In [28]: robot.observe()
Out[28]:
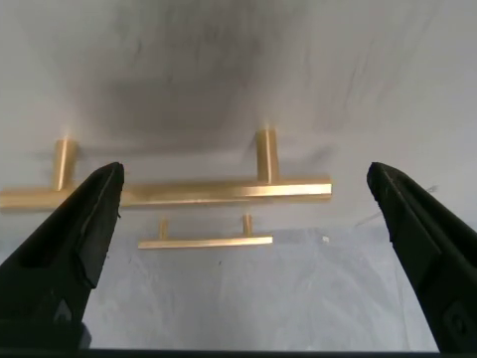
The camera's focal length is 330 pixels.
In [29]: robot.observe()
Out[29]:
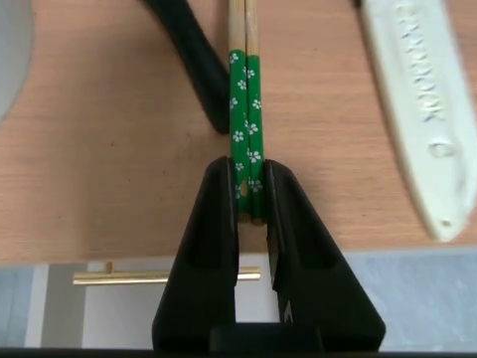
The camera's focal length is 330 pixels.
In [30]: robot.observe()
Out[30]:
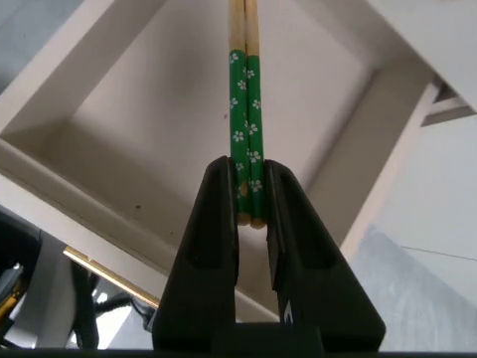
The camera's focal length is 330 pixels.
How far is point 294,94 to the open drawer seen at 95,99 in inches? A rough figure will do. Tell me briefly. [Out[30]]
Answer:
approx 11 inches
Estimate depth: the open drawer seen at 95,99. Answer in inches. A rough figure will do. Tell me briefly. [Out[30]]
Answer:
Close to 16 inches.
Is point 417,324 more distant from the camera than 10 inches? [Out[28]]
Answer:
yes
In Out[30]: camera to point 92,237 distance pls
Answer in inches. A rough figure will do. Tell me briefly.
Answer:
The camera is 11 inches from point 92,237.
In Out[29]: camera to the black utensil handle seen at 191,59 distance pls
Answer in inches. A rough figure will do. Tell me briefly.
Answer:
7 inches, roughly.
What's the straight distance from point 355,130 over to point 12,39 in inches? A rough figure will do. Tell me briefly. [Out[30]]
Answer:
My estimate is 30 inches.
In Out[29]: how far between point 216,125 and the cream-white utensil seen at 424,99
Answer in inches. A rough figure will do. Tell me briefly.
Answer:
About 4 inches apart.
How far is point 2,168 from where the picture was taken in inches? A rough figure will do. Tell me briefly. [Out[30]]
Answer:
11 inches from the camera.
